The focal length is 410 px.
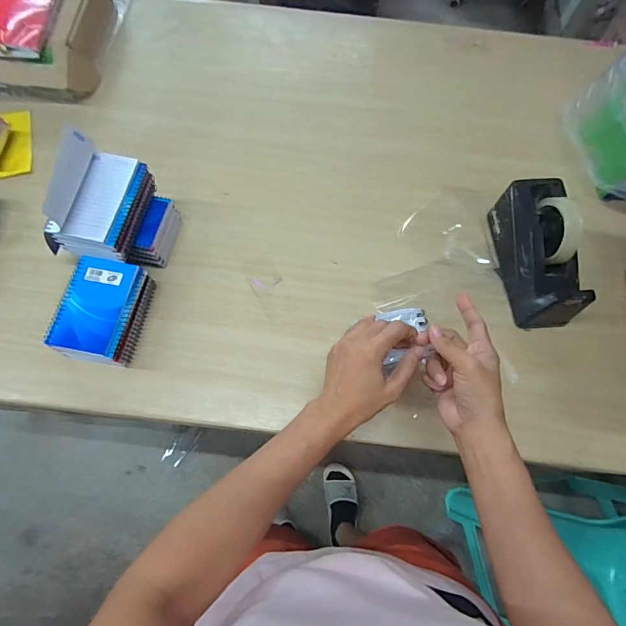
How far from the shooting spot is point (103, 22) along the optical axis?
0.81 m

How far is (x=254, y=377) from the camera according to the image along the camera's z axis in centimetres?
57.5

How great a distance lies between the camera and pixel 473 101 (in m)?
0.83

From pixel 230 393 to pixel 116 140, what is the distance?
457 millimetres

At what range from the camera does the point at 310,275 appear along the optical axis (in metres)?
0.64

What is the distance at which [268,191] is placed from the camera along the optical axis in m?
0.71

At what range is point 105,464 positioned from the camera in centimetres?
144.3

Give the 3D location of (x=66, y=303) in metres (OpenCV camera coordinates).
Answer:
(-0.332, -0.013, 0.548)

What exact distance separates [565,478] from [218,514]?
150.7 centimetres

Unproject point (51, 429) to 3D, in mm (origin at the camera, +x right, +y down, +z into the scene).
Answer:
(-935, 415, 1451)

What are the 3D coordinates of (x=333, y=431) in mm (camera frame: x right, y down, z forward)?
(20, 114, 393)

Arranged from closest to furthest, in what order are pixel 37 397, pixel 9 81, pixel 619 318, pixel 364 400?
pixel 364 400
pixel 37 397
pixel 619 318
pixel 9 81

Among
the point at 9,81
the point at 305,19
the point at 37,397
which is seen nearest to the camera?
the point at 37,397

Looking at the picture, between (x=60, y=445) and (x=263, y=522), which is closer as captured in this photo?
(x=263, y=522)

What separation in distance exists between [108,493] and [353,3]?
2566 mm

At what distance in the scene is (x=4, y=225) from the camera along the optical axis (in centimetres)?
65.7

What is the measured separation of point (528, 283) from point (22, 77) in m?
0.93

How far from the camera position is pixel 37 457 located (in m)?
1.45

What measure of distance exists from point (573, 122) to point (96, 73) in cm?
87.7

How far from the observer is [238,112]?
0.77m

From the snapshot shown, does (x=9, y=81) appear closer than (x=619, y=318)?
No

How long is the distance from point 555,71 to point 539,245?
487 millimetres

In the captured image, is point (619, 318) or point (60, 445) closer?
point (619, 318)
